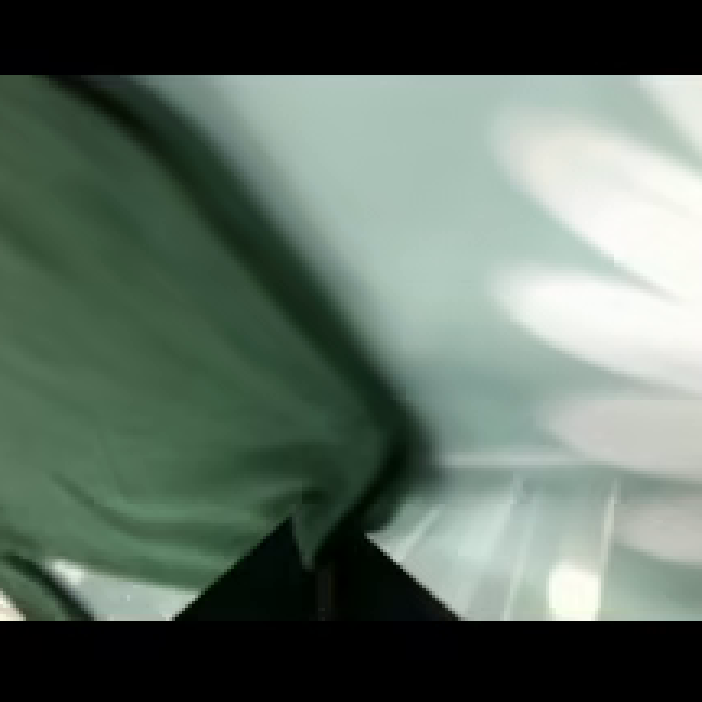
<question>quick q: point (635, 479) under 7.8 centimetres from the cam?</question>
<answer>no</answer>
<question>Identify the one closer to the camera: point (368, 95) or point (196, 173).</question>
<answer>point (368, 95)</answer>
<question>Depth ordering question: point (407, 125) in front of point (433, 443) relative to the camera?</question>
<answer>yes</answer>
